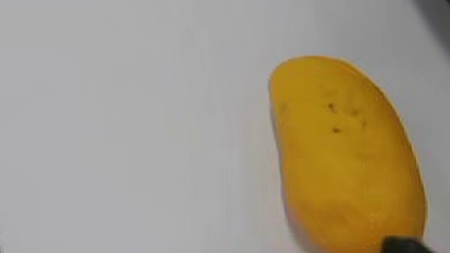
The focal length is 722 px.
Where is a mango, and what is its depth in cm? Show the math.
Pixel: (345, 156)
Edges: (282, 178), (414, 152)
Size in pixels = √((414 − 282)² + (178 − 152)²) = 135 px
Actual size ≈ 6.0 cm
Depth = focal length × actual size / size in pixels = 722 × 6.0 / 135 = 32.1 cm
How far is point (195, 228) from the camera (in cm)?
35.3
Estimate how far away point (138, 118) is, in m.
0.393
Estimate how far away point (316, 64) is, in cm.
36.8
